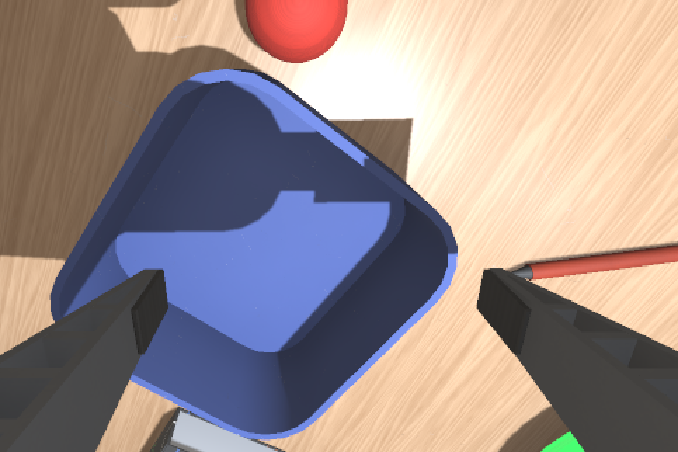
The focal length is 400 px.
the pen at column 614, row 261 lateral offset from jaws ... right by 175mm
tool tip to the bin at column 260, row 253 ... 111mm
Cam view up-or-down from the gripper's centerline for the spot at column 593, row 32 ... up
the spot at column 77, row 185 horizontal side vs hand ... left
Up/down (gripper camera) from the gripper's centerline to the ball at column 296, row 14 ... up
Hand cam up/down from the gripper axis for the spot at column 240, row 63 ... up
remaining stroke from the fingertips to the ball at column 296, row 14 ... 60mm
